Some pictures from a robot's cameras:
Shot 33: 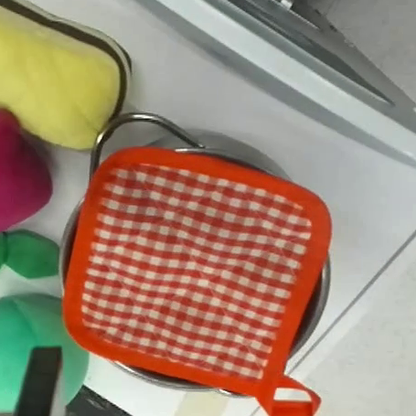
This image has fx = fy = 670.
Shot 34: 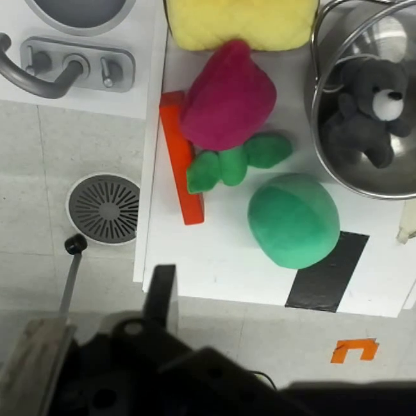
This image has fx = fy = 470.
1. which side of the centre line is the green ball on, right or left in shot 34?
right
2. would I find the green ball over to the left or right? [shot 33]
left
